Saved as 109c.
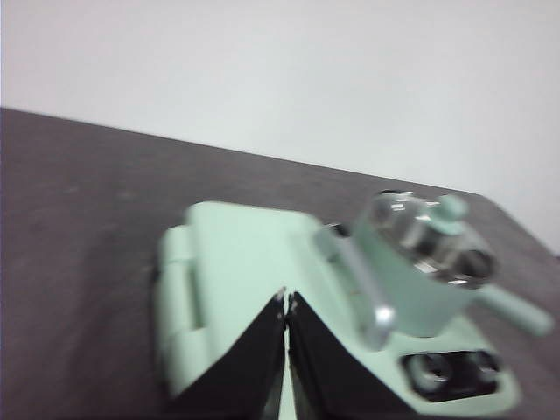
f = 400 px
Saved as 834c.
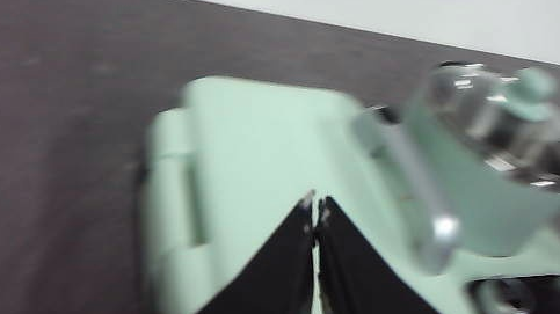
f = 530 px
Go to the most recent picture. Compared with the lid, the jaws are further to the left in the image.
